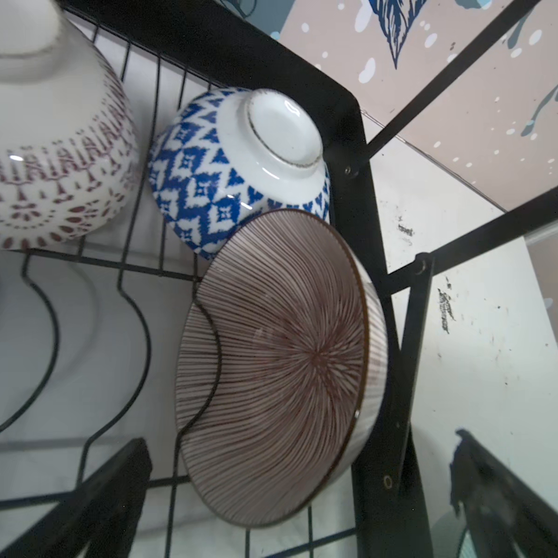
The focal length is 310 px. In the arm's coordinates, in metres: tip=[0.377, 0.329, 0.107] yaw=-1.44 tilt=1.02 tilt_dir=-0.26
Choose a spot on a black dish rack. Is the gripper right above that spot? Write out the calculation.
Black dish rack: pixel (195, 37)
Going straight down, the gripper lands at: (221, 446)
Gap right in the image ~ -0.048 m
Gap up in the image ~ 0.232 m
Image right, in the arm's axes = (cos(yaw), sin(yaw)) = (cos(-1.44), sin(-1.44)) = (0.130, -0.991)
Image up, in the arm's axes = (-sin(yaw), cos(yaw)) = (0.991, 0.130)
Move = gap right * image right + gap up * image up = -0.048 * (0.130, -0.991) + 0.232 * (0.991, 0.130) = (0.224, 0.078) m
New position = tip + move = (0.377, 0.329) + (0.224, 0.078) = (0.601, 0.407) m
Length of the move = sqrt(0.224**2 + 0.078**2) = 0.237 m
Lined up (within 0.02 m)? 0.237 >= 0.02, so no
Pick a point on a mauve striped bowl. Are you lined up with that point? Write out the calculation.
Mauve striped bowl: pixel (288, 299)
Going straight down, the gripper lands at: (221, 446)
Gap right in the image ~ 0.022 m
Gap up in the image ~ 0.066 m
Image right, in the arm's axes = (cos(yaw), sin(yaw)) = (cos(-1.44), sin(-1.44)) = (0.130, -0.991)
Image up, in the arm's axes = (-sin(yaw), cos(yaw)) = (0.991, 0.130)
Move = gap right * image right + gap up * image up = 0.022 * (0.130, -0.991) + 0.066 * (0.991, 0.130) = (0.068, -0.013) m
New position = tip + move = (0.377, 0.329) + (0.068, -0.013) = (0.445, 0.316) m
Length of the move = sqrt(0.068**2 + (-0.013)**2) = 0.069 m
Lined up (within 0.02 m)? 0.069 >= 0.02, so no
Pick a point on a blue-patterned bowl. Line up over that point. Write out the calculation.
Blue-patterned bowl: pixel (235, 156)
Going straight down, the gripper lands at: (221, 446)
Gap right in the image ~ -0.021 m, after correcting for the viewing angle (in raw pixels, the point is right of the landing spot)
Gap up in the image ~ 0.122 m
Image right, in the arm's axes = (cos(yaw), sin(yaw)) = (cos(-1.44), sin(-1.44)) = (0.130, -0.991)
Image up, in the arm's axes = (-sin(yaw), cos(yaw)) = (0.991, 0.130)
Move = gap right * image right + gap up * image up = -0.021 * (0.130, -0.991) + 0.122 * (0.991, 0.130) = (0.118, 0.037) m
New position = tip + move = (0.377, 0.329) + (0.118, 0.037) = (0.495, 0.366) m
Length of the move = sqrt(0.118**2 + 0.037**2) = 0.124 m
Lined up to begin with (within 0.02 m)? 0.124 >= 0.02, so no
